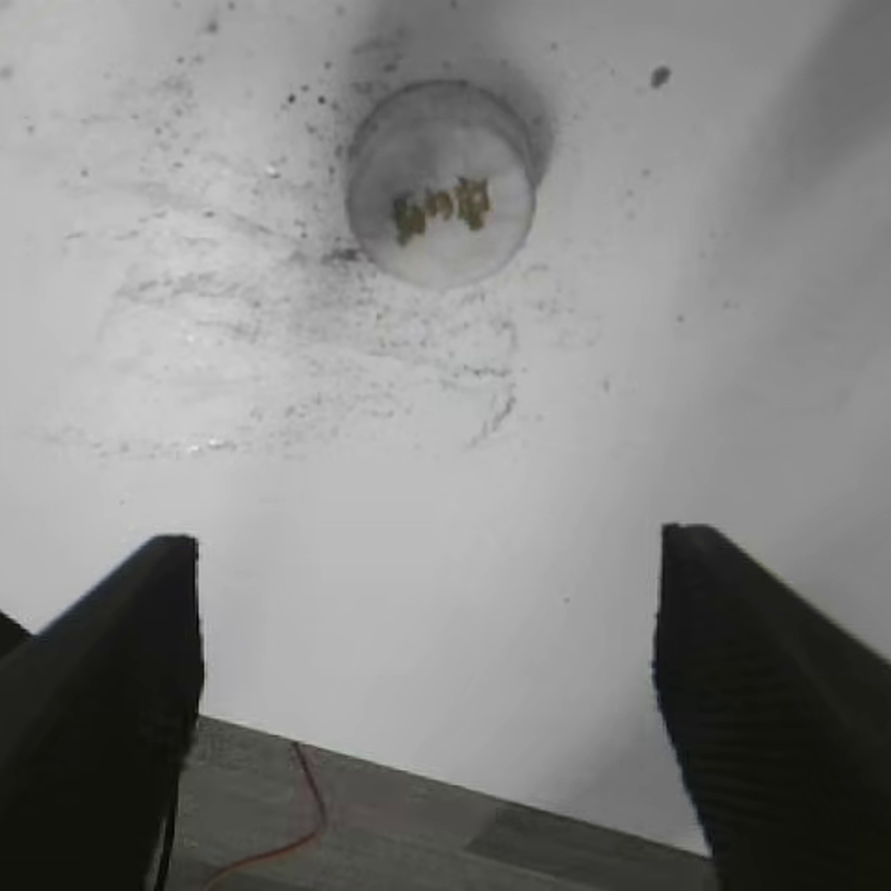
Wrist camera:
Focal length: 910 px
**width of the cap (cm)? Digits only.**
3

